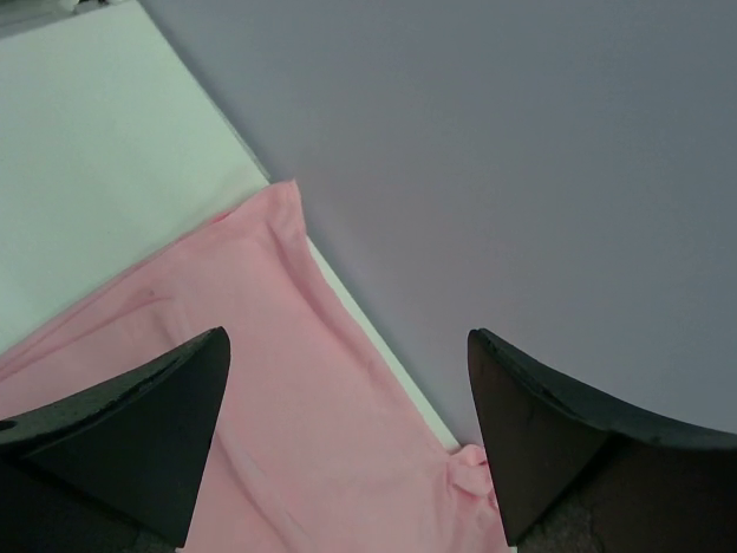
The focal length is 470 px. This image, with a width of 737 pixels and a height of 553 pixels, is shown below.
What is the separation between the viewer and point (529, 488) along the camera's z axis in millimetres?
93

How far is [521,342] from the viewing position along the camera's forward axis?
0.42 m

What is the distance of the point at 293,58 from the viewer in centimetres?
34.5

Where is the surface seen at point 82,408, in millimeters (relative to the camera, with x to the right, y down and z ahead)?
(-52, 24, 83)

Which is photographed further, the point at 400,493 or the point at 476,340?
the point at 400,493

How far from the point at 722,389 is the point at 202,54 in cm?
49.0

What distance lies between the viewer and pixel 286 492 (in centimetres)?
37.6

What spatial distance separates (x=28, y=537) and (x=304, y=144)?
361 millimetres

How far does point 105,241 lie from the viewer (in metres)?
0.31

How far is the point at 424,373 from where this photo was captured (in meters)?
0.52

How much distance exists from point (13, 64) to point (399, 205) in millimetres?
279

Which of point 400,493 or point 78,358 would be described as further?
point 400,493

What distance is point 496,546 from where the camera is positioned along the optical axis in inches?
22.91

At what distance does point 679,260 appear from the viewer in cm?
30.8

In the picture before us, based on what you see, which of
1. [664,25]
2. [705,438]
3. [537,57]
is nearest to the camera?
[705,438]

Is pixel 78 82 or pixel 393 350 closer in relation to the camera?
pixel 78 82

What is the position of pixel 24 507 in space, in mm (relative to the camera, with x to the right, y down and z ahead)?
(-45, 30, 60)

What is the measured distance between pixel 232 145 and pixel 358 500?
0.34 metres

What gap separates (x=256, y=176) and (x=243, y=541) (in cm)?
29.8

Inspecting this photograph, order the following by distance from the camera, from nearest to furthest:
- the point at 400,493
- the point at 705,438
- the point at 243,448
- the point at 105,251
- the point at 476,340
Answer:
1. the point at 705,438
2. the point at 476,340
3. the point at 105,251
4. the point at 243,448
5. the point at 400,493

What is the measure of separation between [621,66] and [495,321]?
230mm

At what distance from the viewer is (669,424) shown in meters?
0.07

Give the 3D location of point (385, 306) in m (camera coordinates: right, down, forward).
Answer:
(0.018, 0.031, 0.477)
